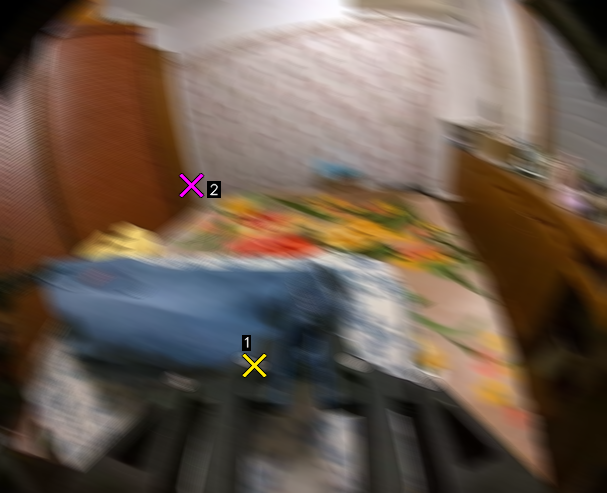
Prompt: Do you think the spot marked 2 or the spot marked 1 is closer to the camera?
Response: spot marked 1

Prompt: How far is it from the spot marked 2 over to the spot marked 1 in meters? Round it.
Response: 2.3

